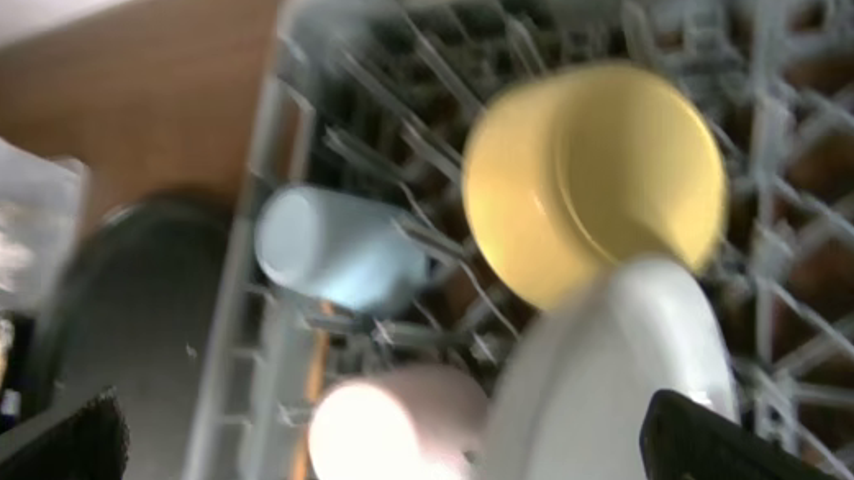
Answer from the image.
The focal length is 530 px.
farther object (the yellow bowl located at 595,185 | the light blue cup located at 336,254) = the light blue cup
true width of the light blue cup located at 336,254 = 2.4 inches
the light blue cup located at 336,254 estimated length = 4.2 inches
